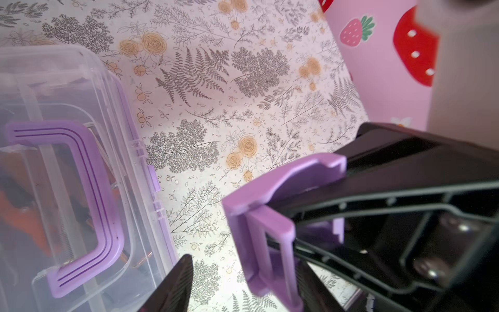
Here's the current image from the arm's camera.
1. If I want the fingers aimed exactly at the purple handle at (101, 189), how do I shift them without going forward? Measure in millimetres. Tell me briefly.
Slide 120 mm to the left and 2 mm up.
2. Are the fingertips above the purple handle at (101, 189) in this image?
No.
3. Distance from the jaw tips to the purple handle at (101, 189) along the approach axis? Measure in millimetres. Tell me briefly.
65 mm.
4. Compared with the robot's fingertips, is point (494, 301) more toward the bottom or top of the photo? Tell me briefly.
Point (494, 301) is closer to the bottom edge than the robot's fingertips.
